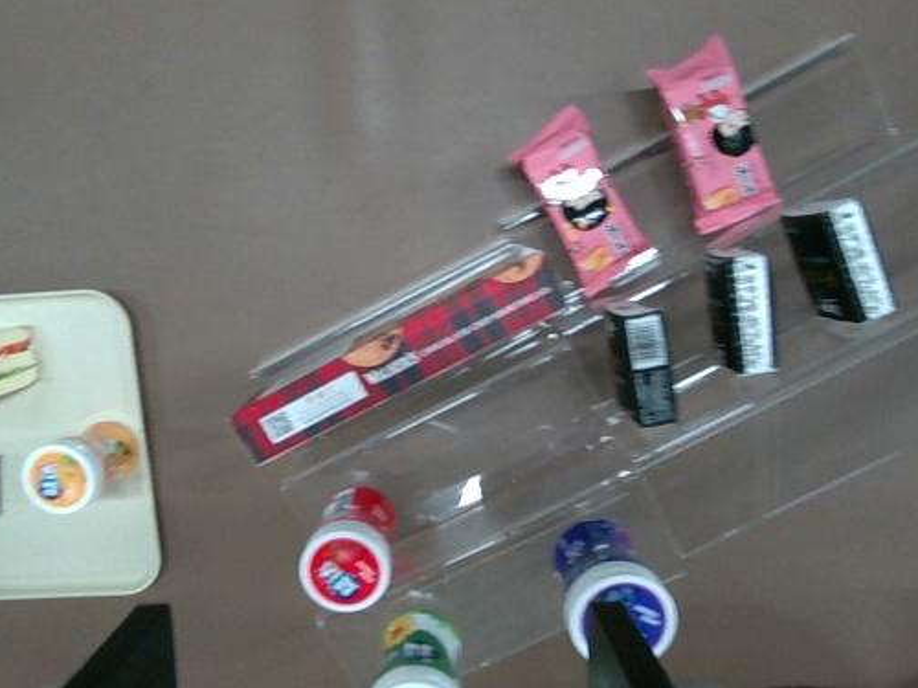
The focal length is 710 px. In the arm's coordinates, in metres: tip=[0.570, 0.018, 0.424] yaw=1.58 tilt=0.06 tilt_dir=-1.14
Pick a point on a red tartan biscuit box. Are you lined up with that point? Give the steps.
Red tartan biscuit box: pixel (494, 299)
Going straight down, the gripper lands at: (447, 371)
Offset right in the picture: about 0.031 m
Offset up in the picture: about 0.047 m
Picture right, in the arm's axes = (cos(yaw), sin(yaw)) = (cos(1.58), sin(1.58)) = (-0.009, 1.000)
Picture up, in the arm's axes = (-sin(yaw), cos(yaw)) = (-1.000, -0.009)
Move = offset right * picture right + offset up * picture up = 0.031 * (-0.009, 1.000) + 0.047 * (-1.000, -0.009) = (-0.047, 0.031) m
Target = tip + move = (0.570, 0.018) + (-0.047, 0.031) = (0.523, 0.049) m
Distance to move = sqrt((-0.047)^2 + 0.031^2) = 0.056 m
Lined up (within 0.02 m)? 0.056 >= 0.02, so no
